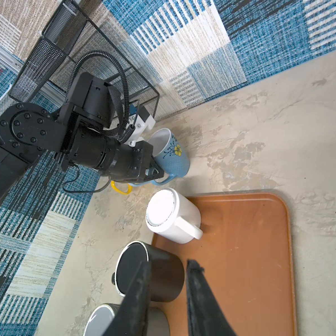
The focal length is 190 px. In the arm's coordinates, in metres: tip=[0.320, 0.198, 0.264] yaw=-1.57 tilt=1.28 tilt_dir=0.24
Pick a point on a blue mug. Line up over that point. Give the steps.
Blue mug: pixel (172, 157)
Going straight down, the gripper lands at: (285, 316)
Error right in the picture ≈ -0.114 m
Error up in the picture ≈ 0.270 m
Picture right, in the arm's axes = (cos(yaw), sin(yaw)) = (cos(-1.57), sin(-1.57)) = (0.001, -1.000)
Picture up, in the arm's axes = (-sin(yaw), cos(yaw)) = (1.000, 0.001)
Move = error right × picture right + error up × picture up = -0.114 × (0.001, -1.000) + 0.270 × (1.000, 0.001) = (0.270, 0.114) m
New position = tip + move = (0.320, 0.198) + (0.270, 0.114) = (0.590, 0.312) m
Distance to move = √(0.270² + 0.114²) = 0.293 m
Already lined up (within 0.02 m)? 0.293 ≥ 0.02, so no
